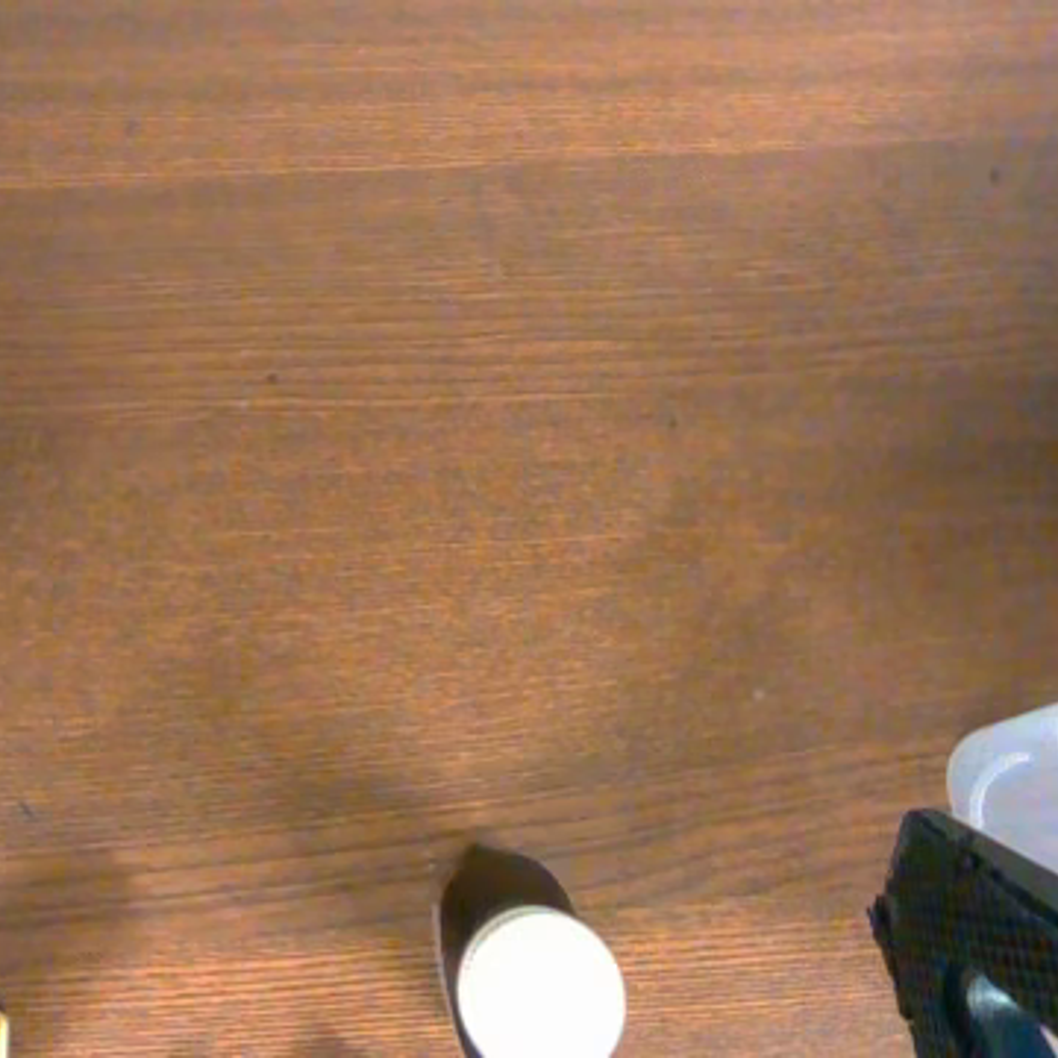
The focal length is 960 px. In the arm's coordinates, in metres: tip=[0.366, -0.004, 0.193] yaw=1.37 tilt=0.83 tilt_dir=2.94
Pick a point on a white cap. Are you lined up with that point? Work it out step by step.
White cap: pixel (536, 980)
Going straight down, the gripper lands at: (425, 892)
Gap right in the picture ≈ 0.021 m
Gap up in the picture ≈ -0.016 m
Picture right, in the arm's axes = (cos(yaw), sin(yaw)) = (cos(1.37), sin(1.37)) = (0.199, 0.980)
Picture up, in the arm's axes = (-sin(yaw), cos(yaw)) = (-0.980, 0.199)
Move = gap right × picture right + gap up × picture up = 0.021 × (0.199, 0.980) + (-0.016) × (-0.980, 0.199) = (0.020, 0.017) m
New position = tip + move = (0.366, -0.004) + (0.020, 0.017) = (0.386, 0.013) m
Distance to move = √(0.020² + 0.017²) = 0.026 m
Lined up (within 0.02 m)? 0.026 ≥ 0.02, so no
